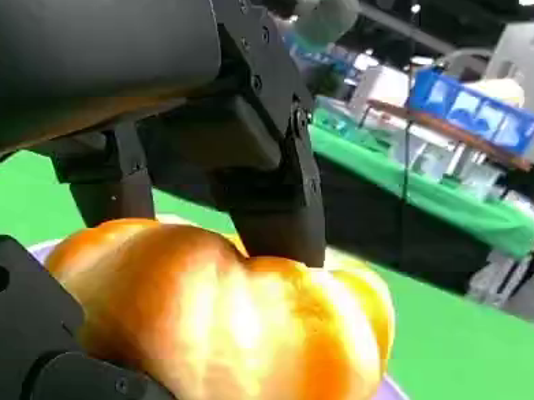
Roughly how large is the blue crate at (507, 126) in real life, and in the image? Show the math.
Real size ≈ 22.0 cm
Edge pixels: (414, 85), (533, 137)
Size in the image = √((533 − 414)² + (137 − 85)²) = 130 px
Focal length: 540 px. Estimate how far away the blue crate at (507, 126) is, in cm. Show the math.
Depth = focal length × real size / size in the image = 540 × 22.0 / 130 = 91.4 cm
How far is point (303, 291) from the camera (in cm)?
12.9
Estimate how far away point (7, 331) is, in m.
0.085
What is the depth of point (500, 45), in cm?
148.3
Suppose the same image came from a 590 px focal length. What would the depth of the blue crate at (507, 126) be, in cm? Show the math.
Depth = focal length × real size / size in the image = 590 × 22.0 / 130 = 99.8 cm
